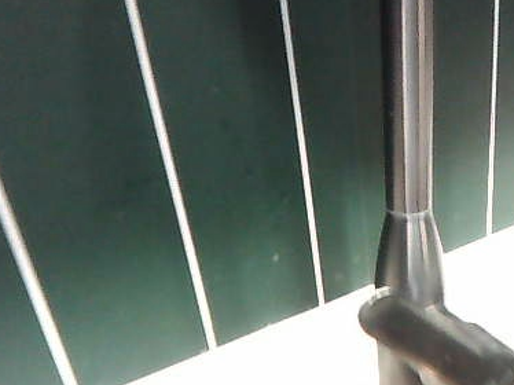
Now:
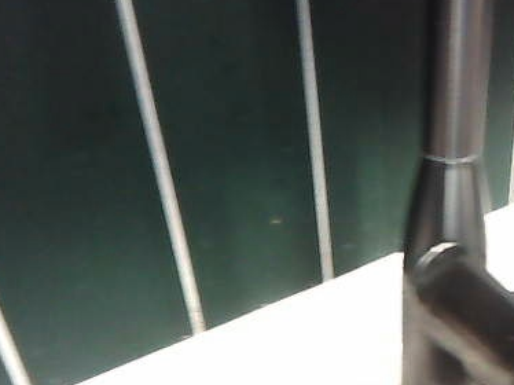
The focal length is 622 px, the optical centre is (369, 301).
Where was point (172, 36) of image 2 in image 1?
[190, 120]
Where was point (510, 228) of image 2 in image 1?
[482, 258]
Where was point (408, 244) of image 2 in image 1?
[378, 280]
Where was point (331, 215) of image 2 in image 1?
[323, 252]
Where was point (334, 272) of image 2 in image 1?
[325, 298]
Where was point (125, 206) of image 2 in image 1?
[154, 250]
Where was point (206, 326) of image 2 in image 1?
[219, 344]
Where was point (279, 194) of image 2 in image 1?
[278, 236]
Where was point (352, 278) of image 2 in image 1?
[341, 303]
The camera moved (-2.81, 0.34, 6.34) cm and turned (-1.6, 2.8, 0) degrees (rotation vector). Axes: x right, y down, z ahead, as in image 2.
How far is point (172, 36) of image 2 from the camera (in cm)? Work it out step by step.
Same point in image 1: (190, 120)
Lens distortion: small
With the camera's turn undone = (190, 120) rotated by (1.6, -2.8, 0) degrees = (155, 98)
Shift in y = 98 − 36 = 62 px
Pixels from centre = 98 − 301 = -203 px
Depth = (focal length × move down − pixels from centre × move ahead) ÷ shift = (622 × 0.34 − (-203) × 6.34) ÷ 62 = (211.48 − (-1287.02)) ÷ 62 = 1498.5 ÷ 62 = 24.2 cm
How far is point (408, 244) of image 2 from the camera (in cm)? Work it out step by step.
Same point in image 1: (378, 280)
Lens distortion: small
With the camera's turn undone = (378, 280) rotated by (1.6, -2.8, 0) degrees = (348, 263)
Shift in x = 348 − 408 = -60 px
Pixels from centre = 348 − 369 = -21 px
Depth = (focal length × move right − pixels from centre × move ahead) ÷ shift = (622 × (-2.81) − (-21) × 6.34) ÷ (-60) = (-1747.82 − (-133.14)) ÷ (-60) = -1614.68 ÷ (-60) = 26.9 cm
